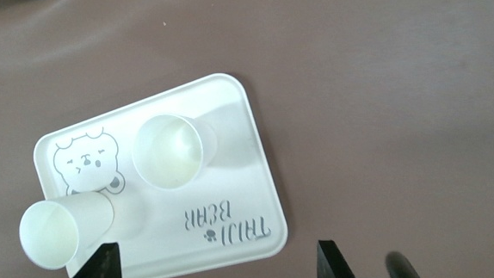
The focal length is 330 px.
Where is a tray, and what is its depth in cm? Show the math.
Location: (255, 176)
Endpoints: (132, 104), (184, 273)
Apparent span = sqrt((184 - 132)^2 + (273 - 104)^2) = 177 px
Real span: about 22.4 cm
Depth = focal length * real span / apparent span = 330 * 22.4 / 177 = 41.8 cm
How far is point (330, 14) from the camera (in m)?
0.367
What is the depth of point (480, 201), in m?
0.343
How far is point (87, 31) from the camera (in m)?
0.434
